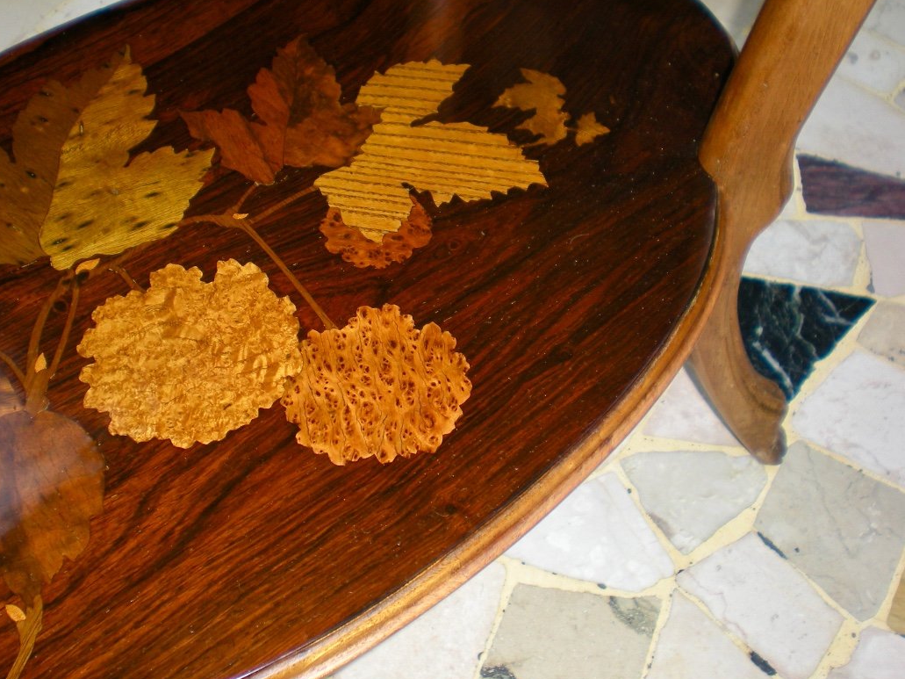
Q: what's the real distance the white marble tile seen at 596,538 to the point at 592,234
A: They're about 20.5 centimeters apart.
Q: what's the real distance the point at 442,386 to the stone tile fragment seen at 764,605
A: They're about 25.3 centimeters apart.
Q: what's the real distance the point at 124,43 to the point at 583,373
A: They're about 23.7 centimeters apart.
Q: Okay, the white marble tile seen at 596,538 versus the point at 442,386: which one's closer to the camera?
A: The point at 442,386 is closer.
